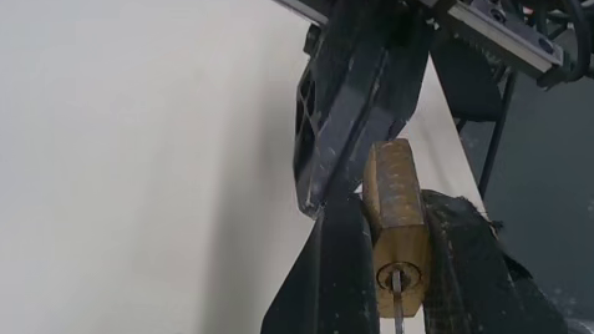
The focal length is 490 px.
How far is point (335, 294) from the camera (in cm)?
6.7
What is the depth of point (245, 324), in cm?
22.1
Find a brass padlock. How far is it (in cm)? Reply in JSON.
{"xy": [397, 224], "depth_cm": 8.3}
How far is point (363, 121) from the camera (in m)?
0.12
